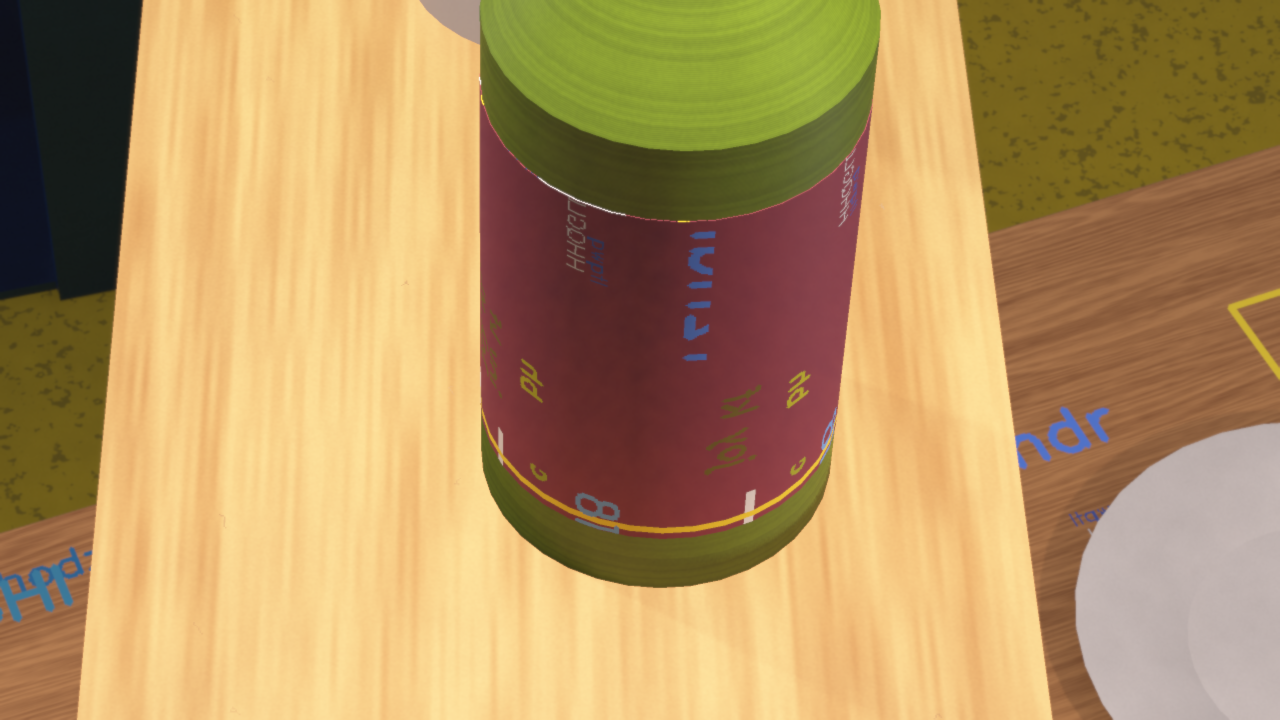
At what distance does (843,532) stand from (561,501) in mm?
58

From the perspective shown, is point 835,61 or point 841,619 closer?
point 835,61

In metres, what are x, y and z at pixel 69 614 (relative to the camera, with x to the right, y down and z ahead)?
(-0.209, 0.093, 1.283)

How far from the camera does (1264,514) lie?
132.4cm

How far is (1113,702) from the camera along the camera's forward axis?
125.4cm

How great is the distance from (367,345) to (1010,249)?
753 mm

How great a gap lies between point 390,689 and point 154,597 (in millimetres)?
49

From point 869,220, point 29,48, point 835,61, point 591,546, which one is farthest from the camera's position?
point 29,48

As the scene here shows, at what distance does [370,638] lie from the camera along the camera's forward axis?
0.649 meters

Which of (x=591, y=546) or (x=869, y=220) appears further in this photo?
(x=869, y=220)

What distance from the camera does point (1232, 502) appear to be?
132.3cm

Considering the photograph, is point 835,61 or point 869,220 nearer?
point 835,61

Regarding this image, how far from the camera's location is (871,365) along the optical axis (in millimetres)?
698

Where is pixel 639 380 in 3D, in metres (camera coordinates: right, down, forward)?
(0.000, 0.004, 0.615)

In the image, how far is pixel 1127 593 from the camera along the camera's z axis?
129.1 centimetres

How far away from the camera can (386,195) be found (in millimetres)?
725

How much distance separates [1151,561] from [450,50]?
0.612m

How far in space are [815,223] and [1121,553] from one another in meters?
0.725

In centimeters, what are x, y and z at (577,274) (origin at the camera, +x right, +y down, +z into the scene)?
(-1.1, -1.5, 60.0)

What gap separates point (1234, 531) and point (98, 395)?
1.394 meters

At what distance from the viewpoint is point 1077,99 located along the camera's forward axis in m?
2.806

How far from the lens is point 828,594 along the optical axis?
2.163 ft

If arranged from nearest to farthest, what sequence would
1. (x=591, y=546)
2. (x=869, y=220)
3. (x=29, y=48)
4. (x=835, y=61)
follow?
(x=835, y=61), (x=591, y=546), (x=869, y=220), (x=29, y=48)
